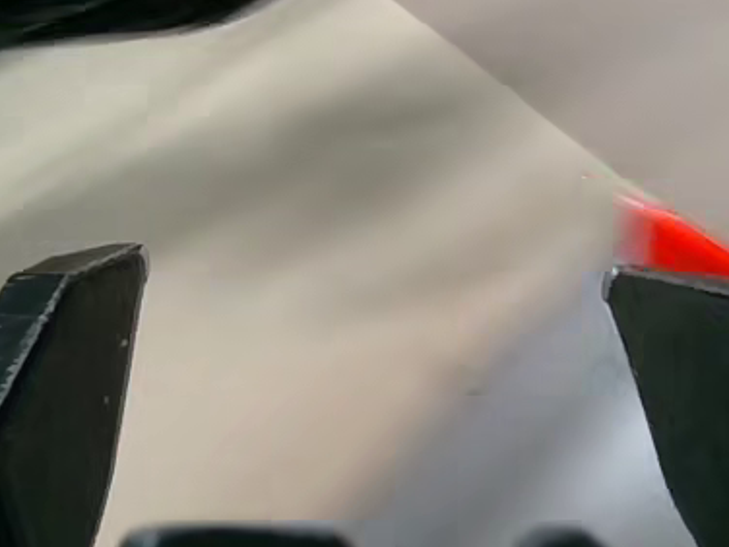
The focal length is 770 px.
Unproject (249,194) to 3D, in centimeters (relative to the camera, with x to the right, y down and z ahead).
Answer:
(-4.7, -3.2, 31.1)

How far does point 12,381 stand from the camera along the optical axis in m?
0.06

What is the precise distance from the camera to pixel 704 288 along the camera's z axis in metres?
0.09

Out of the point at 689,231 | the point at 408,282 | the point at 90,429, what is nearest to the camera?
the point at 90,429

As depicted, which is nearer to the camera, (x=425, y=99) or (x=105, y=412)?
(x=105, y=412)

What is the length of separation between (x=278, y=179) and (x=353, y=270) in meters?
0.06

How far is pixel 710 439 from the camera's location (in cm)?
8.4

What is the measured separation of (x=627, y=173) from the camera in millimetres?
304

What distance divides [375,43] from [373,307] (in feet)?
0.47

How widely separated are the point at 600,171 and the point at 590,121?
1.11 inches

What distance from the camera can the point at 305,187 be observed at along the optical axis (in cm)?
31.1

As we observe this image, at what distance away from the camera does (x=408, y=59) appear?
0.35m

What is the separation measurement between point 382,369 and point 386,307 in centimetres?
2.5

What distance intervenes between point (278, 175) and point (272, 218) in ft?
0.07

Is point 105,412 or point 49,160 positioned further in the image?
point 49,160

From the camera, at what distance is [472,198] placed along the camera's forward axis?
0.30m

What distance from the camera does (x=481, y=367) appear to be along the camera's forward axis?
262 millimetres

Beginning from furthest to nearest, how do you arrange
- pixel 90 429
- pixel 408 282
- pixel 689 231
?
pixel 408 282
pixel 689 231
pixel 90 429

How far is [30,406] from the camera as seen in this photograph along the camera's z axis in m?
0.06

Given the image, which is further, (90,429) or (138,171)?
(138,171)

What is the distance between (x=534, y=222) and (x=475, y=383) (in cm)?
7.1

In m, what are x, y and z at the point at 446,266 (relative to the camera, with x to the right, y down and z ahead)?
(0.030, -0.003, 0.285)

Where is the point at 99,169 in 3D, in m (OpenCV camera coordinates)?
(-0.115, -0.045, 0.325)
